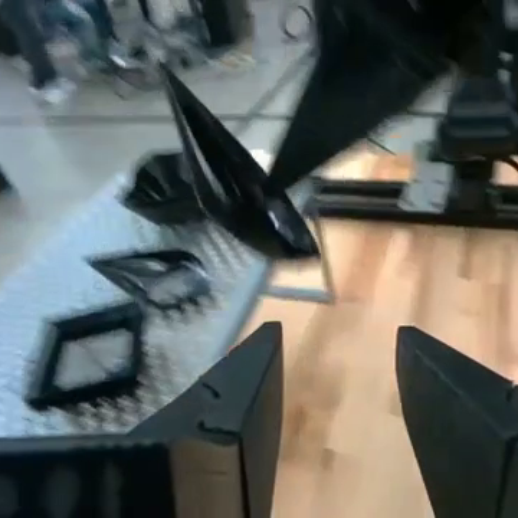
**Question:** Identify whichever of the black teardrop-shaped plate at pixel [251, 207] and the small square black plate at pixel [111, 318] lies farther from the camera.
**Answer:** the small square black plate

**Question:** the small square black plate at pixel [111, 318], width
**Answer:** 6.2 centimetres

